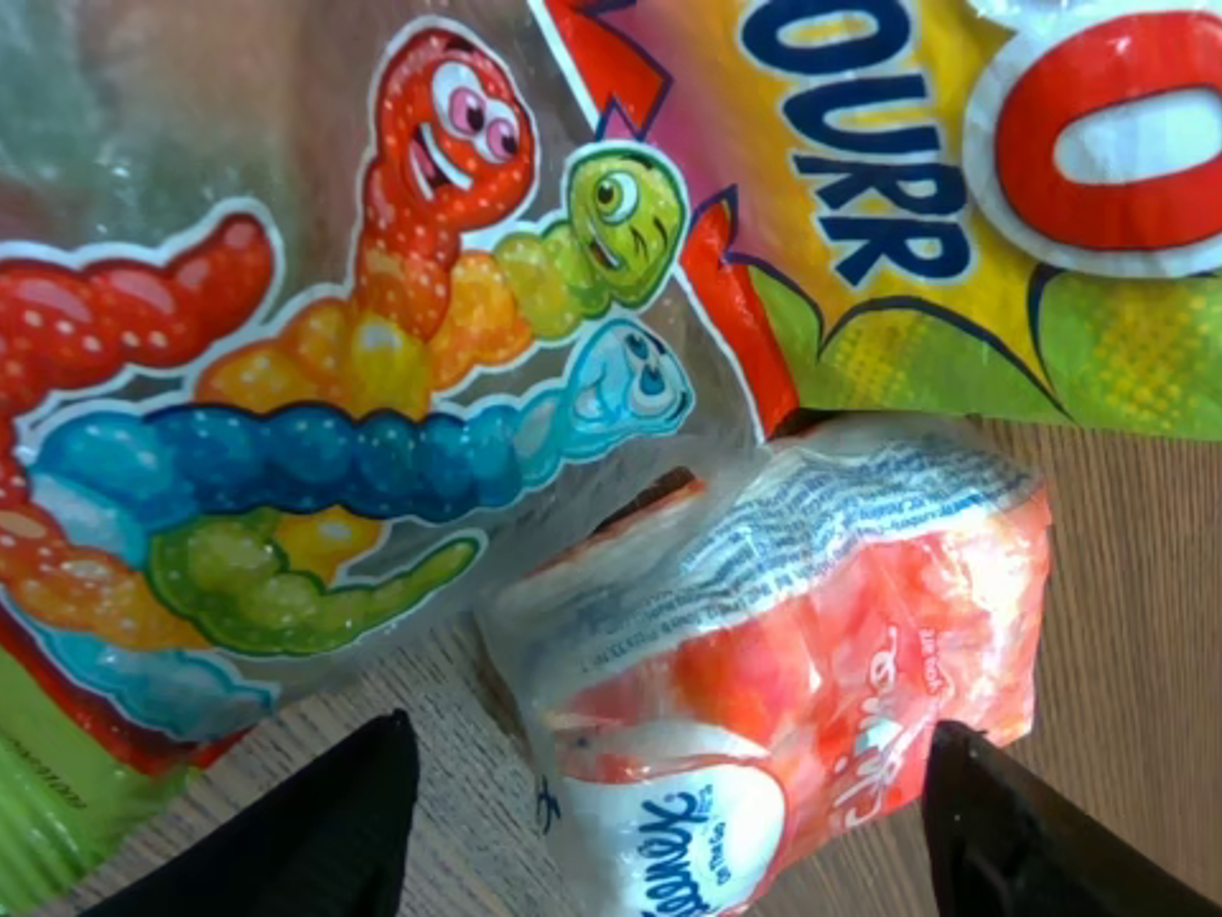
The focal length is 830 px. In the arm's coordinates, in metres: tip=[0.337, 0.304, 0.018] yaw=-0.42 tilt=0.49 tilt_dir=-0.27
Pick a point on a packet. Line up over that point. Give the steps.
Packet: pixel (742, 650)
Where the gripper would land: (667, 758)
Gap right in the image ≈ 0.006 m
Gap up in the image ≈ 0.017 m
Image right, in the arm's axes = (cos(yaw), sin(yaw)) = (cos(-0.42), sin(-0.42)) = (0.913, -0.408)
Image up, in the arm's axes = (-sin(yaw), cos(yaw)) = (0.408, 0.913)
Move = gap right * image right + gap up * image up = 0.006 * (0.913, -0.408) + 0.017 * (0.408, 0.913) = (0.012, 0.013) m
New position = tip + move = (0.337, 0.304) + (0.012, 0.013) = (0.349, 0.317) m
Length of the move = sqrt(0.012^2 + 0.013^2) = 0.018 m
Lined up to begin with (within 0.02 m)? 0.018 < 0.02, so yes
